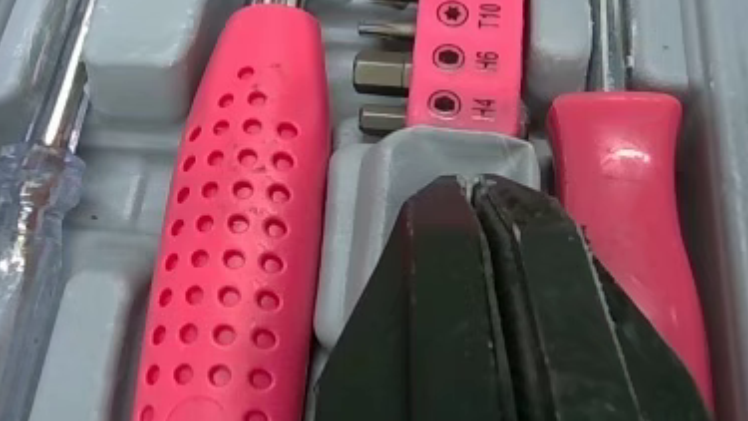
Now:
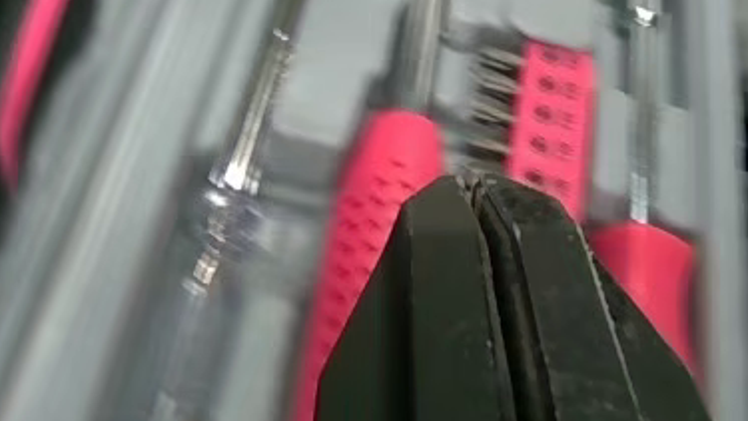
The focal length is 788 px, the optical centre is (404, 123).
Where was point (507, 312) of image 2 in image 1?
on the gripper
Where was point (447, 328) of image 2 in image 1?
on the gripper
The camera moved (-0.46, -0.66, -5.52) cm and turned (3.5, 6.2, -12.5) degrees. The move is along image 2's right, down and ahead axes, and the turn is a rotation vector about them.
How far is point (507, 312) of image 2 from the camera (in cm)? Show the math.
Match in image 1: it moves with the camera, so can't triangulate
Estimated depth ≈ 6.7 cm
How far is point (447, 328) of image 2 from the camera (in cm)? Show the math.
Match in image 1: it moves with the camera, so can't triangulate
Estimated depth ≈ 6.4 cm
